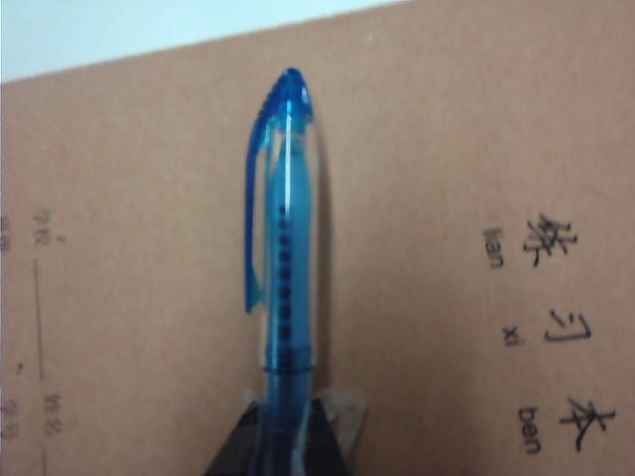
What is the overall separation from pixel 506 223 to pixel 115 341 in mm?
108

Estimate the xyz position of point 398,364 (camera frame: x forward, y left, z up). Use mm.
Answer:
(115, -19, -33)

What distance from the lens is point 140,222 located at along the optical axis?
0.126 metres

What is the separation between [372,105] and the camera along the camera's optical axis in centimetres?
12.6

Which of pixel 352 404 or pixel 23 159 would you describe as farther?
pixel 23 159

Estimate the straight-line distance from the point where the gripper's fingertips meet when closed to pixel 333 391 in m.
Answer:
0.022

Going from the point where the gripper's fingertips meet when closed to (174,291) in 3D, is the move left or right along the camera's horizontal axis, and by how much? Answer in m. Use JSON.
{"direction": "left", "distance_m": 0.031}

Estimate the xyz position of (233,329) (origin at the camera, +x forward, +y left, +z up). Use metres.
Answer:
(0.119, 0.024, -0.025)

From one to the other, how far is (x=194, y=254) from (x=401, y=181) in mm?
60

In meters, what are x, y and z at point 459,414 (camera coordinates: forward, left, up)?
(0.112, -0.034, -0.044)

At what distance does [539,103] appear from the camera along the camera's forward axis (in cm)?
12.2

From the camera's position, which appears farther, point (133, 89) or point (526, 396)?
point (133, 89)

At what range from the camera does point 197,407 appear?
0.117m

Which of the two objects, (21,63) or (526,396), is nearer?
(526,396)

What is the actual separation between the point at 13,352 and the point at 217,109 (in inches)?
3.45

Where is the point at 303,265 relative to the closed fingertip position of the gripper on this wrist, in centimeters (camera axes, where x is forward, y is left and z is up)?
(0.3, -0.5, 3.1)

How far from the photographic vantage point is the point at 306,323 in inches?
3.89

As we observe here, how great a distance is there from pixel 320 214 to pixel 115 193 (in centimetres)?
5.9

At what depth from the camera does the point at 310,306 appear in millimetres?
101

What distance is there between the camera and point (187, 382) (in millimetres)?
118

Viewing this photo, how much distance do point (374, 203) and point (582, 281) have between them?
5.6 centimetres

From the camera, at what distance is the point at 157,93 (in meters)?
0.132

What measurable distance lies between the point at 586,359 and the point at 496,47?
8.6cm

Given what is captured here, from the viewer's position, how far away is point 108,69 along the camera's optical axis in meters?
0.135
